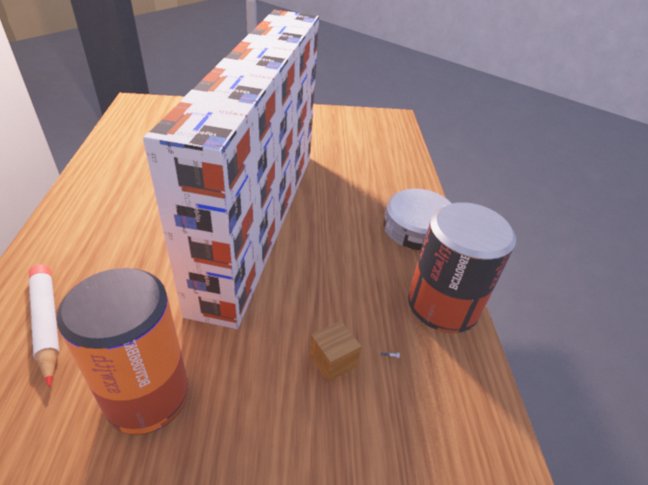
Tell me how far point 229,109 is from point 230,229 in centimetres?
9.1

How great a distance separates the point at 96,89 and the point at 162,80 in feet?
1.94

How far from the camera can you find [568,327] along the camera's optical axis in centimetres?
129.6

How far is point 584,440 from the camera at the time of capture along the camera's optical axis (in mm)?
1047

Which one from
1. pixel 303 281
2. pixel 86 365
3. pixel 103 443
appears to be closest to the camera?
pixel 86 365

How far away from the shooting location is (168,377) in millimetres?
321

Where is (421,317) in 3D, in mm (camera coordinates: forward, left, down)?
(439, -95, 73)

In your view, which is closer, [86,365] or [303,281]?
[86,365]

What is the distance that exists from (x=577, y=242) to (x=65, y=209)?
1.60 metres

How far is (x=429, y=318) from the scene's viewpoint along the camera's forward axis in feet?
1.42

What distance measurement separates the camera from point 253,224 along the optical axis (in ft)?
1.34

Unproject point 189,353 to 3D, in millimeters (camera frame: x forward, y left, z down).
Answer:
(402, 121, 100)

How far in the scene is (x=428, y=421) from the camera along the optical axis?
371 millimetres

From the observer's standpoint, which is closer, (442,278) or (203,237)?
(203,237)

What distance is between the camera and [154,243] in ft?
1.65

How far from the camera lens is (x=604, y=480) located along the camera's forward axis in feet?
3.23

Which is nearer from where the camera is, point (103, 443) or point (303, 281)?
point (103, 443)

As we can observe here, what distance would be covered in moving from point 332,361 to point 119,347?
6.61 inches

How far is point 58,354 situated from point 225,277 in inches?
6.31

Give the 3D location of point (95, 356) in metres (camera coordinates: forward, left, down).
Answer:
(0.271, 0.138, 0.069)

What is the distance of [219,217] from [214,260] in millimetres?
48

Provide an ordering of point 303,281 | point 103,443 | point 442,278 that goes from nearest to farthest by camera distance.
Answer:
point 103,443 → point 442,278 → point 303,281

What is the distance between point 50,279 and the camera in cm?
43.8
